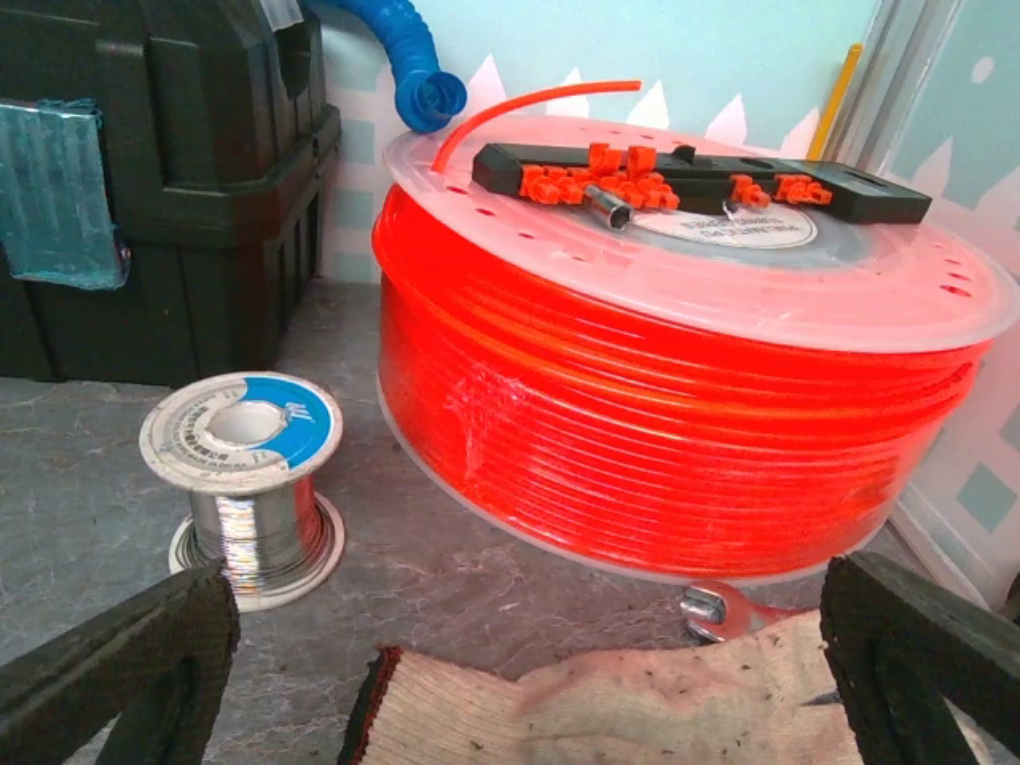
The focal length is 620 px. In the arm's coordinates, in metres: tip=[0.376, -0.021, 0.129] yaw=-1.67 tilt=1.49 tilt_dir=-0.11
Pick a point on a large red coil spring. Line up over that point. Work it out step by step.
Large red coil spring: at (654, 447)
Spot straight below the gripper: below the image
Gap right in the image ~ 0.058 m
Gap up in the image ~ 0.113 m
Image right, in the arm's axes = (cos(yaw), sin(yaw)) = (cos(-1.67), sin(-1.67)) = (-0.099, -0.995)
Image up, in the arm's axes = (-sin(yaw), cos(yaw)) = (0.995, -0.099)
Move = gap right * image right + gap up * image up = 0.058 * (-0.099, -0.995) + 0.113 * (0.995, -0.099) = (0.107, -0.069) m
Goal = tip + move = (0.376, -0.021) + (0.107, -0.069) = (0.483, -0.090) m
Distance to move = sqrt(0.107**2 + (-0.069)**2) = 0.127 m
Lined up to begin with (within 0.02 m)? 0.127 >= 0.02, so no
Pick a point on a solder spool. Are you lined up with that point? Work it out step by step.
Solder spool: at (243, 439)
Spot straight below the gripper: below the image
Gap right in the image ~ -0.084 m
Gap up in the image ~ 0.101 m
Image right, in the arm's axes = (cos(yaw), sin(yaw)) = (cos(-1.67), sin(-1.67)) = (-0.099, -0.995)
Image up, in the arm's axes = (-sin(yaw), cos(yaw)) = (0.995, -0.099)
Move = gap right * image right + gap up * image up = -0.084 * (-0.099, -0.995) + 0.101 * (0.995, -0.099) = (0.109, 0.074) m
Goal = tip + move = (0.376, -0.021) + (0.109, 0.074) = (0.485, 0.053) m
Distance to move = sqrt(0.109**2 + 0.074**2) = 0.132 m
Lined up (within 0.02 m)? 0.132 >= 0.02, so no
